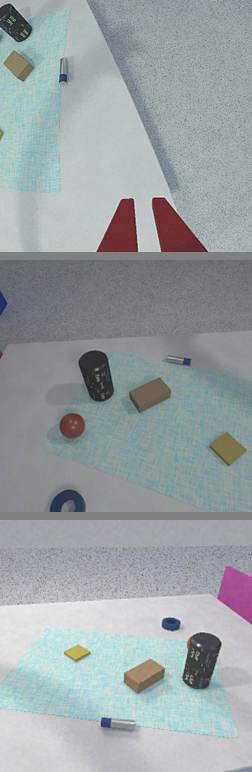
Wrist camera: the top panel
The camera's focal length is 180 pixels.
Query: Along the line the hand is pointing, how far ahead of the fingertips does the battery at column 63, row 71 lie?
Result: 34.7 centimeters
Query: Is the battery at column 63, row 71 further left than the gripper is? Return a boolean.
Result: true
